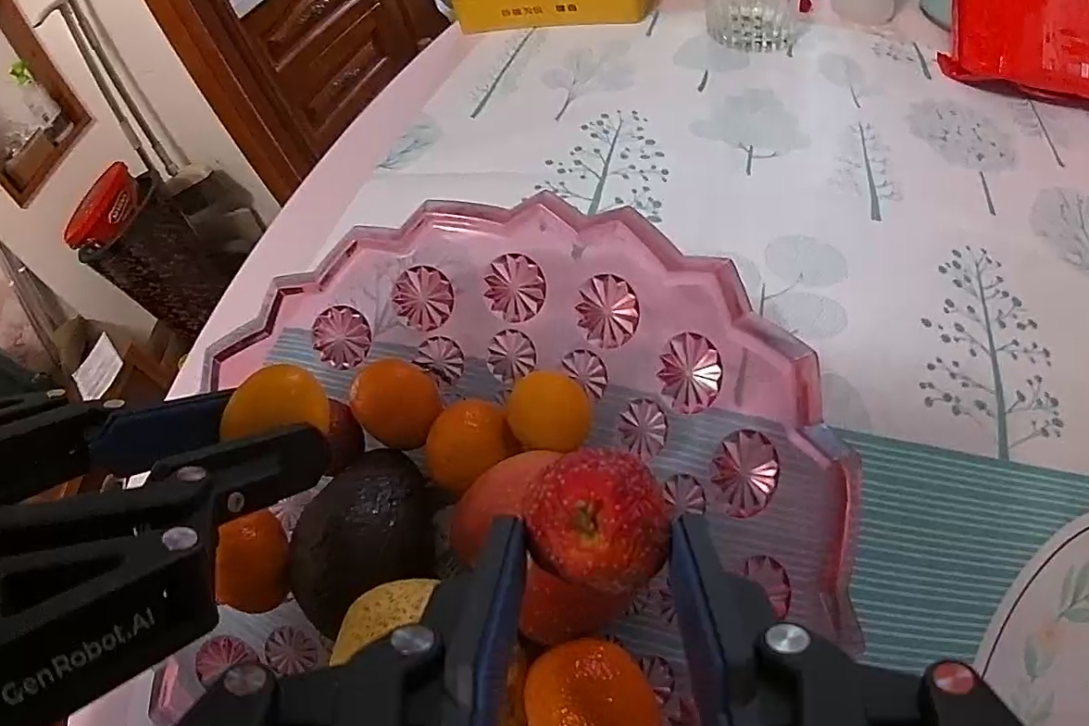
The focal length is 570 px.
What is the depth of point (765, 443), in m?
0.176
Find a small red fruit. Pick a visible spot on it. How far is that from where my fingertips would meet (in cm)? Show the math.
Where the fingertips would meet: pixel (601, 539), depth ≈ 12.9 cm
Small red fruit: pixel (596, 513), depth ≈ 11.0 cm
Forward = object depth - fingertip depth = 11.0 - 12.9 = -1.9 cm
Right of the fingertips ≈ -0.1 cm
Down from the fingertips ≈ -1.1 cm
Distance = √(forward² + right² + down²) = √((-1.9)² + (-0.1)² + (-1.1)²) = 2.2 cm
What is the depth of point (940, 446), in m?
0.216
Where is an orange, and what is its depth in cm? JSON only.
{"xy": [586, 696], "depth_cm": 13.7}
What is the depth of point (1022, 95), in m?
0.326
